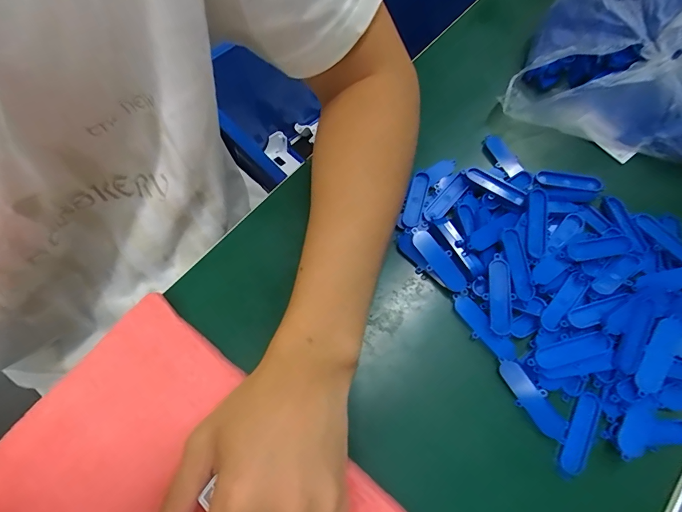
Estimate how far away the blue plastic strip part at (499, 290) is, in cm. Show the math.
Edge pixels: (498, 254), (502, 336)
Real size ≈ 5.8 cm
Size in the image = sqrt((502 - 498)^2 + (336 - 254)^2) = 82 px
Focal length ≈ 370 px
Distance = focal length * real size / size in the image = 370 * 5.8 / 82 = 26.2 cm
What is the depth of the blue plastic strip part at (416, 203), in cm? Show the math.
Edge pixels: (422, 171), (409, 228)
Real size ≈ 4.7 cm
Size in the image = sqrt((422 - 409)^2 + (228 - 171)^2) = 58 px
Distance = focal length * real size / size in the image = 370 * 4.7 / 58 = 30.0 cm
